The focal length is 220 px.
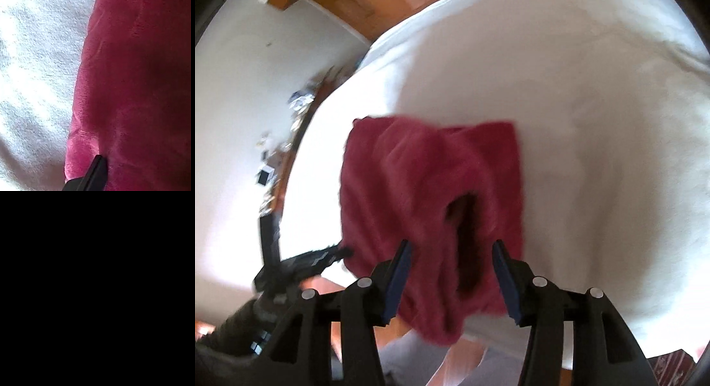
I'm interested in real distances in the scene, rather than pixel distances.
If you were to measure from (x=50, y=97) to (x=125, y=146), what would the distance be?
11.2 cm

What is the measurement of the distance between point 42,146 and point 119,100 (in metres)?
0.111

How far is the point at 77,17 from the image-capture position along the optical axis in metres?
0.219

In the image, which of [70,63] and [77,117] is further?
[70,63]

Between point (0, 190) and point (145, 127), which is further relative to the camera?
point (0, 190)

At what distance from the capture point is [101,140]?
126 millimetres

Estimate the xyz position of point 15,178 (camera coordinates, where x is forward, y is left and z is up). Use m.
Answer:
(0.190, 0.080, -0.075)

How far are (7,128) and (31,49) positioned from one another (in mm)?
79

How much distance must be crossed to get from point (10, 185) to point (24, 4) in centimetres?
18.2

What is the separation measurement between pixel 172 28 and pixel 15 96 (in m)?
0.160

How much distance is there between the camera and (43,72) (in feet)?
0.701

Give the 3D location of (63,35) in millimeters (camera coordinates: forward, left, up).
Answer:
(217, 34, 60)

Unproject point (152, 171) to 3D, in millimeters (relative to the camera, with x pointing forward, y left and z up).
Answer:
(115, -30, -42)

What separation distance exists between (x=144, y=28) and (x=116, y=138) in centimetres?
6.5

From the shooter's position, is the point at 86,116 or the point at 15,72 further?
the point at 15,72

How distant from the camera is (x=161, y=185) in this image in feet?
0.371

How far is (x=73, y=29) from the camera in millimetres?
217

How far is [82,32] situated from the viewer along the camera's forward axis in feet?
0.710

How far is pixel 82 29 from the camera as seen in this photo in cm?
21.7

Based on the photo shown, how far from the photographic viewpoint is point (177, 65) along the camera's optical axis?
0.117 metres

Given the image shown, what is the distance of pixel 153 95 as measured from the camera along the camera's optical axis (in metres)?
0.118
